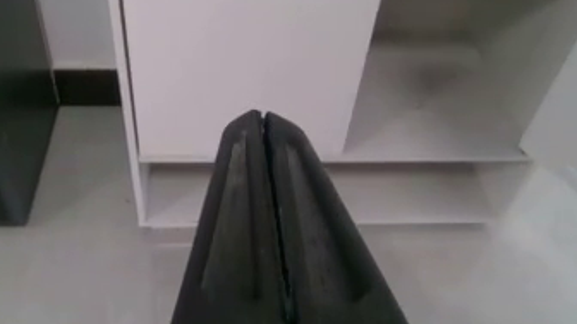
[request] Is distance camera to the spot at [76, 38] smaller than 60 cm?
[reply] No.
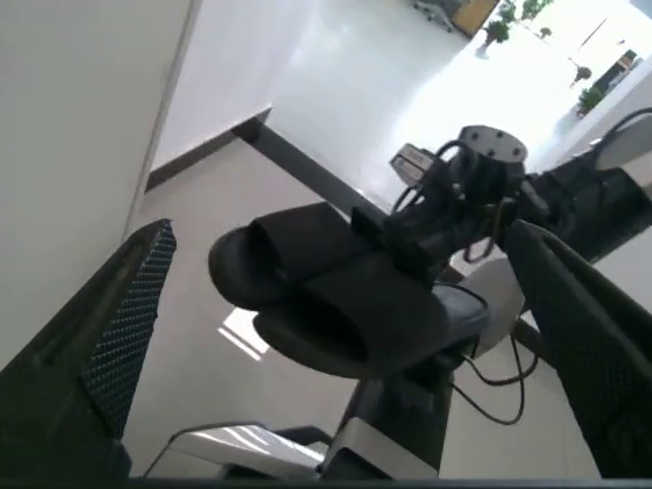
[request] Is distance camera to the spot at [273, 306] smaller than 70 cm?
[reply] Yes.
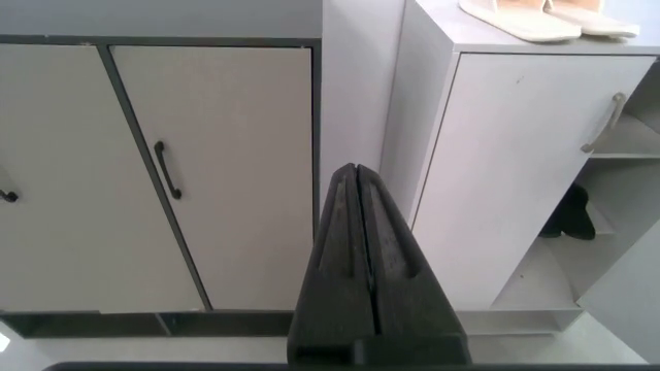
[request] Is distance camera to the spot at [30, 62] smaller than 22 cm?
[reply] No.
